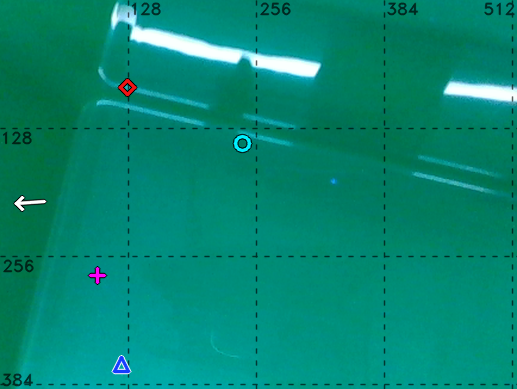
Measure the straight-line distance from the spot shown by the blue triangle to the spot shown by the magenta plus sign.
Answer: 35 mm
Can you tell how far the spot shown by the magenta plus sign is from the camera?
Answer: 278 mm
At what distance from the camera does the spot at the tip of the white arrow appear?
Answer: 248 mm
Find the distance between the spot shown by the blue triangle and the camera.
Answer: 279 mm
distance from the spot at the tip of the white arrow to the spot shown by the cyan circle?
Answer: 85 mm
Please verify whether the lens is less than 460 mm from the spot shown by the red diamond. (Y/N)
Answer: Y
